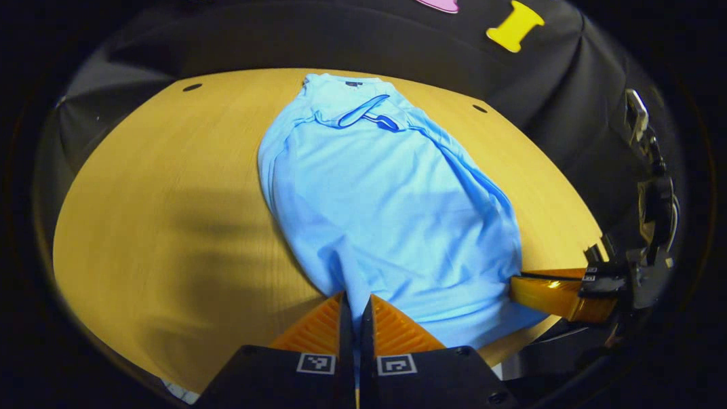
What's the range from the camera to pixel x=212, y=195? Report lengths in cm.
17.7 centimetres
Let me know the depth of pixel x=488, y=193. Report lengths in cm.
24.8 centimetres
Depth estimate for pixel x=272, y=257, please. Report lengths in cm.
15.5 centimetres
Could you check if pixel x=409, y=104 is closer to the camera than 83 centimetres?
yes
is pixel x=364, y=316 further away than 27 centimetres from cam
no
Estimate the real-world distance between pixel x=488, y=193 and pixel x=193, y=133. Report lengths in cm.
42.1 centimetres
